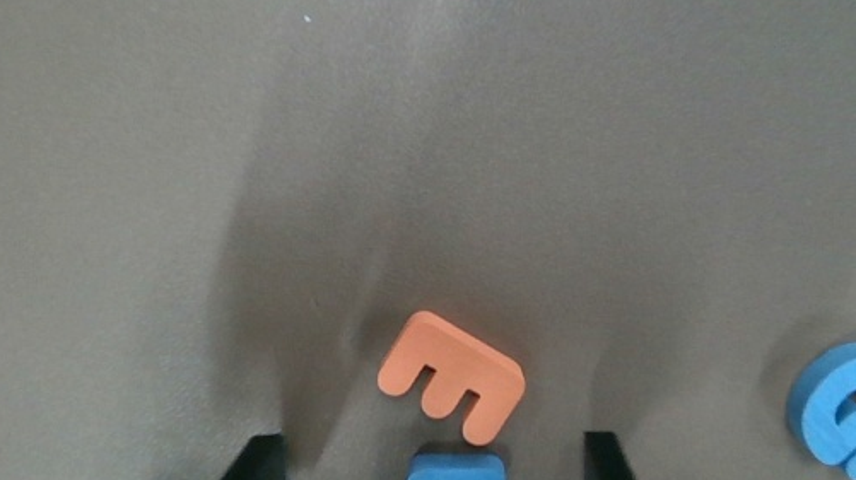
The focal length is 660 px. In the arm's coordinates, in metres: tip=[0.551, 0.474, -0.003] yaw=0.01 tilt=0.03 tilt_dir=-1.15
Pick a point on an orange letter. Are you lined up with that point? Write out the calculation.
Orange letter: at (451, 374)
Spot straight below the gripper: (434, 456)
Offset right in the image ≈ 0.005 m
Offset up in the image ≈ 0.025 m
Image right, in the arm's axes = (cos(yaw), sin(yaw)) = (cos(0.01), sin(0.01)) = (1.000, 0.010)
Image up, in the arm's axes = (-sin(yaw), cos(yaw)) = (-0.010, 1.000)
Move = offset right * image right + offset up * image up = 0.005 * (1.000, 0.010) + 0.025 * (-0.010, 1.000) = (0.005, 0.025) m
Goal = tip + move = (0.551, 0.474) + (0.005, 0.025) = (0.556, 0.499) m
Distance to move = sqrt(0.005^2 + 0.025^2) = 0.025 m
Lined up (within 0.02 m)? 0.025 >= 0.02, so no
